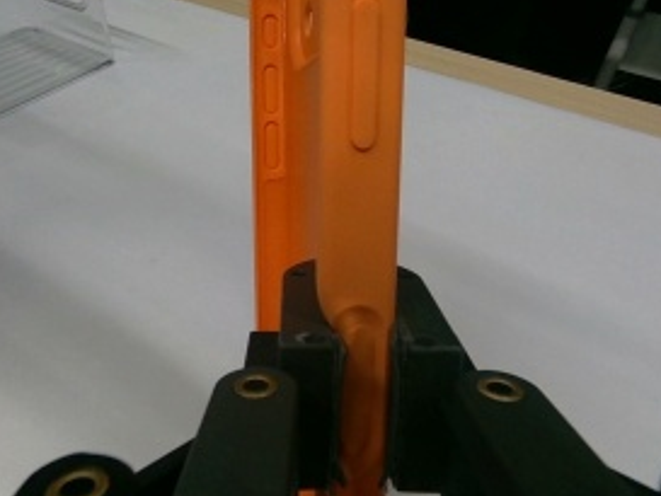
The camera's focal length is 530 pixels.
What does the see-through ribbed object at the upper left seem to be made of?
Clear plastic

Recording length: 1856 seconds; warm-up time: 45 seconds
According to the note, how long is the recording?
1856 seconds

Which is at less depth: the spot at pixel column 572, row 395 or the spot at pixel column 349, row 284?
The spot at pixel column 349, row 284.

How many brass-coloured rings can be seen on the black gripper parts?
There are three brass-coloured rings.

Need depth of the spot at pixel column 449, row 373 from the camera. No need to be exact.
7cm.

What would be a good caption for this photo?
A black gripper holds an upright orange case above a white tabletop.

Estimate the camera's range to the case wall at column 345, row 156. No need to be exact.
7cm.

